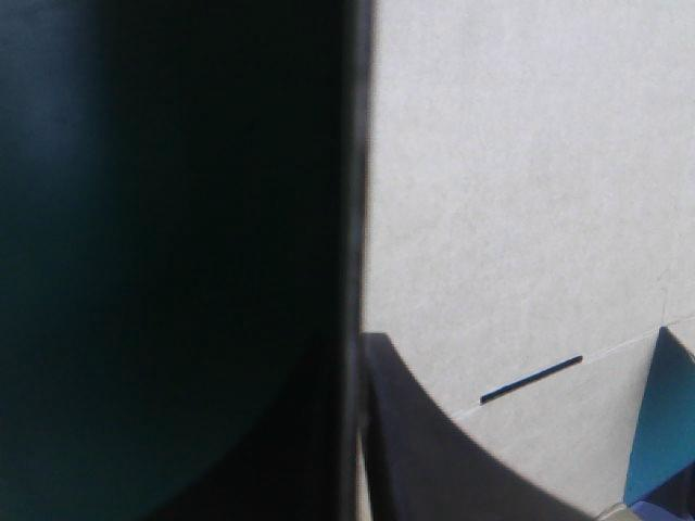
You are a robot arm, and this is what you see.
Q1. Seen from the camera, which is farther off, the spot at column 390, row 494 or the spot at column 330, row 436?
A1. the spot at column 330, row 436

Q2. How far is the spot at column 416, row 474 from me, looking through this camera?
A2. 6.7 cm

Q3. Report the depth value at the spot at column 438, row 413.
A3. 8.4 cm

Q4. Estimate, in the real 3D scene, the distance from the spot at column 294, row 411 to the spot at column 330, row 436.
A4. 0.7 cm

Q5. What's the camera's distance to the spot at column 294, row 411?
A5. 8.5 cm

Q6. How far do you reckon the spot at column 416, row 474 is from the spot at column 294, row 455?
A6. 1.7 cm

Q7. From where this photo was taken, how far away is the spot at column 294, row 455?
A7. 7.3 cm

